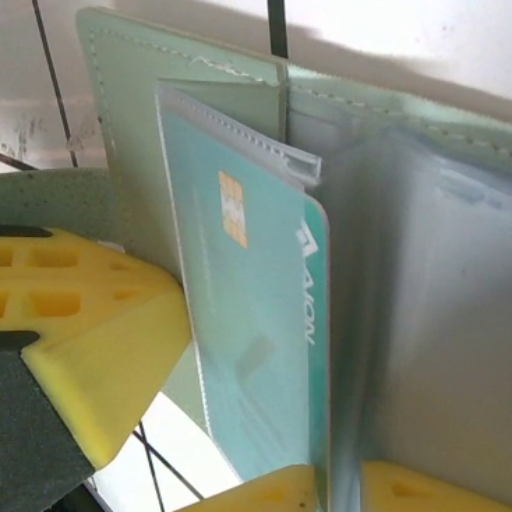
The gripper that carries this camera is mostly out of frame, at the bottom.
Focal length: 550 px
Q1. I want to know the distance between the gripper fingertips and the teal chip card at [260, 339].
A1. 1.1 inches

Q2. How far does the hand have to reach forward to get level with the card holder at [120, 73]?
A2. 2.0 inches

Q3. How far does the card holder at [120, 73] sit to either side of the jaws?
A3. 1.7 inches left

